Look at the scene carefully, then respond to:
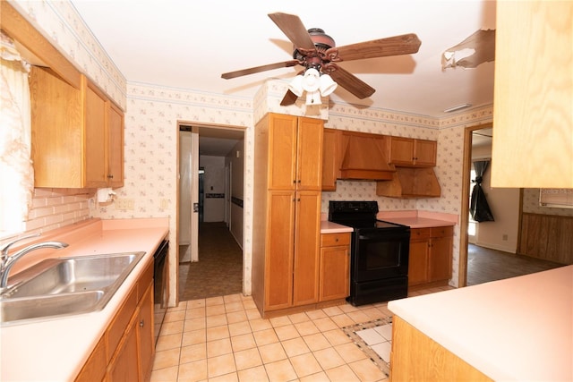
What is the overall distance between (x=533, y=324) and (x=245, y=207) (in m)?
2.58

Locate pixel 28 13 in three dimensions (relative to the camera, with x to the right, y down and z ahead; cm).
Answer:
(-122, -84, 114)

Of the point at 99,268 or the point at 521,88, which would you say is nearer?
the point at 521,88

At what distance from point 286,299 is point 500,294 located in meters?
1.88

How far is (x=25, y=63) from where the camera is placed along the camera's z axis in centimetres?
132

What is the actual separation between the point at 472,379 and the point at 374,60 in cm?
216

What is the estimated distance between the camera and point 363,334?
2307mm

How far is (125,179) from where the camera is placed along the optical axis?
257cm

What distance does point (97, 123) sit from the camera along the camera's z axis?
1.81 metres

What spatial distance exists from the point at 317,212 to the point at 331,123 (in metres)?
1.30

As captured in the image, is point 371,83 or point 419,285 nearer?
point 371,83

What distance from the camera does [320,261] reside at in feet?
8.79

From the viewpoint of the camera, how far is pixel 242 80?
254cm

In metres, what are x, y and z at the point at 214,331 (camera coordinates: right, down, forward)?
(-0.69, 1.35, 2.32)

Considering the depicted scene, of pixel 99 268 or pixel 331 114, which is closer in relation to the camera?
pixel 99 268

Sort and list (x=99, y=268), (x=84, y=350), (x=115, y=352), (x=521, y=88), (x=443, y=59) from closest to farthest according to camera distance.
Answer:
(x=521, y=88)
(x=84, y=350)
(x=115, y=352)
(x=99, y=268)
(x=443, y=59)

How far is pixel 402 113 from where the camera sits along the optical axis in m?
3.53

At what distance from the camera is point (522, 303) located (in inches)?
40.4

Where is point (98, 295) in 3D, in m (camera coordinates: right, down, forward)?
(-0.91, 0.51, 1.17)

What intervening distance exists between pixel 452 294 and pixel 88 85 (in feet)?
8.31

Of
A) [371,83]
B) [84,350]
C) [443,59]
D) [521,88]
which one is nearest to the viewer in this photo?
[521,88]

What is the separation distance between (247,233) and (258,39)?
2076 mm

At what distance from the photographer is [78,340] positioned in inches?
31.3
